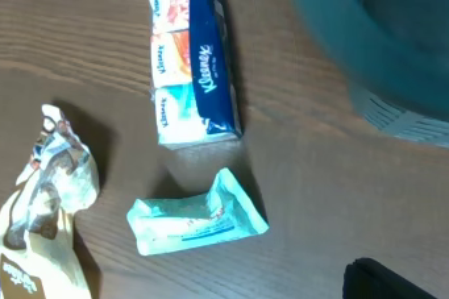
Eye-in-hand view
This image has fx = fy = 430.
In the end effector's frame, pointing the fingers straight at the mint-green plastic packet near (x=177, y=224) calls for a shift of 0.2 in right and 6.9 in down.
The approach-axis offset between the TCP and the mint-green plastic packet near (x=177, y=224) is 9.3 in.
